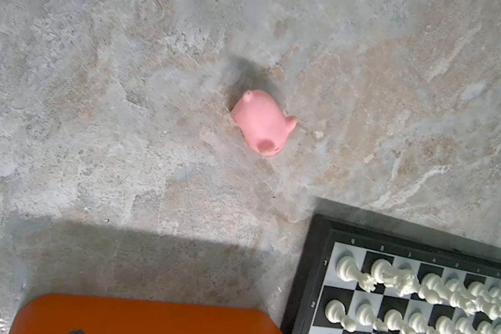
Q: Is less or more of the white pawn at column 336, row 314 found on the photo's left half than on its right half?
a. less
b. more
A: a.
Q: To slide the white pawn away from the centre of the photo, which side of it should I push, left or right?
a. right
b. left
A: b.
